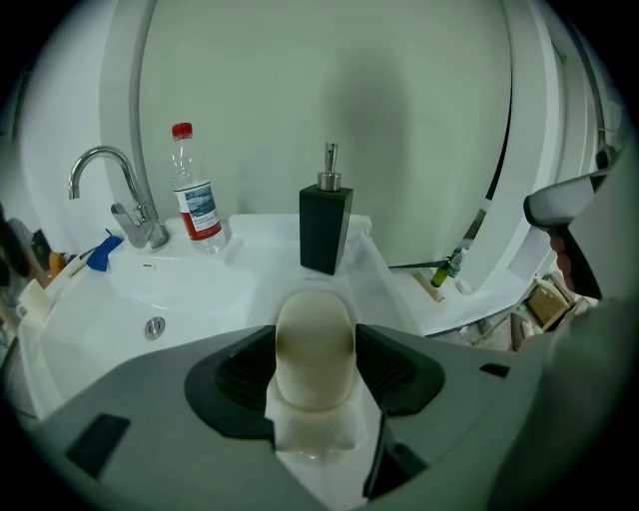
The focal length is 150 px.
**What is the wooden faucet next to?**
The faucet isn't wooden but shiny metal, and it's next to a plastic bottle.

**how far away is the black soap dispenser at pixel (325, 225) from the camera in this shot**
20.2 centimetres.

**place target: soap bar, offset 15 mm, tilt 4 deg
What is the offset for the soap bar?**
15 mm

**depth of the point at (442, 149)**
38.9 centimetres.

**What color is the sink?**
White

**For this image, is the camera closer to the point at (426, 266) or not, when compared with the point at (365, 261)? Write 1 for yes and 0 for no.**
0

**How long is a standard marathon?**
About 42.2 km

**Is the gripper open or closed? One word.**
Open

